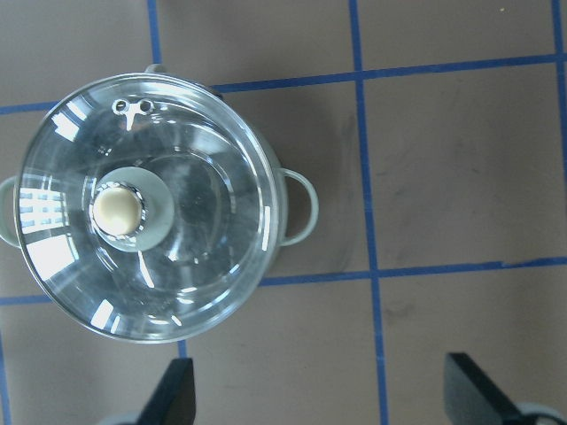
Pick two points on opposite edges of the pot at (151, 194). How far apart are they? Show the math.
Physical size ≈ 25.7 cm
Edge pixels: (48, 113), (244, 301)
Size in pixels = √((244 − 48)² + (301 − 113)²) = 272 px
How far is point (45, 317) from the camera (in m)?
0.524
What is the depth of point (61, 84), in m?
0.506
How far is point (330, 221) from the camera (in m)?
0.503
